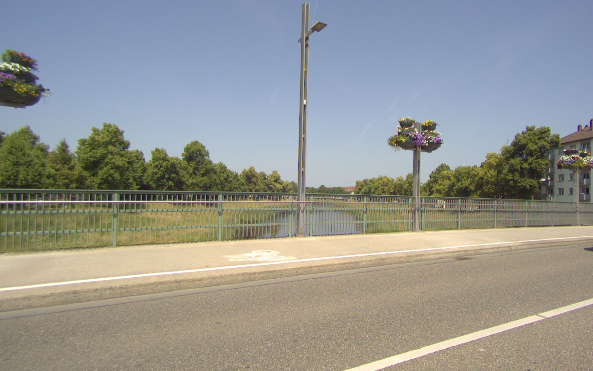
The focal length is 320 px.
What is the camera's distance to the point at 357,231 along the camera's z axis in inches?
425

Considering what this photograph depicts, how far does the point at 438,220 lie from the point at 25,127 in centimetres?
6773

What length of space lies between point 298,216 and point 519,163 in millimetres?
72947

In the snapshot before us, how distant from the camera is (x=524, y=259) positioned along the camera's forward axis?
24.7 ft

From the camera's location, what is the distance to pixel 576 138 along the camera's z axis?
63916 mm

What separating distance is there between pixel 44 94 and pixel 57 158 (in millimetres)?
56523

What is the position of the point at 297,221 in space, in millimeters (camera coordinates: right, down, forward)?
(54, 1049, 9728)

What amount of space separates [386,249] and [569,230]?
10.4 m

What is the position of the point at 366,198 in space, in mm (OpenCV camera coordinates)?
(2430, 447, 11008)

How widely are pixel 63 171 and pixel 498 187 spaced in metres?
86.2

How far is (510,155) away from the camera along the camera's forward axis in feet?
230

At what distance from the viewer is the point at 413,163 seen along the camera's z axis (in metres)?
12.1

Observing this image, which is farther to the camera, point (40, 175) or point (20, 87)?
point (40, 175)

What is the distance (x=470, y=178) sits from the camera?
7816 cm

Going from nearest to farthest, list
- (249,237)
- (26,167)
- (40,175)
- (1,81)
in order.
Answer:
1. (1,81)
2. (249,237)
3. (26,167)
4. (40,175)

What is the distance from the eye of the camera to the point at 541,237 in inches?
413

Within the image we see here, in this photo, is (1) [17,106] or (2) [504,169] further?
(2) [504,169]

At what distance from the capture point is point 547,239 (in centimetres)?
1036

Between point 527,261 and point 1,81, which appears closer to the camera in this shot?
point 1,81

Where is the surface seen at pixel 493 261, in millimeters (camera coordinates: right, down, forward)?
(4566, 1687, 7326)

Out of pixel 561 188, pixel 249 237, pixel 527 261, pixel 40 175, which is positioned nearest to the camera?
pixel 527 261

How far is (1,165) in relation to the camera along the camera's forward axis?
36.8 meters

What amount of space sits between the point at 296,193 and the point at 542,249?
7.21m
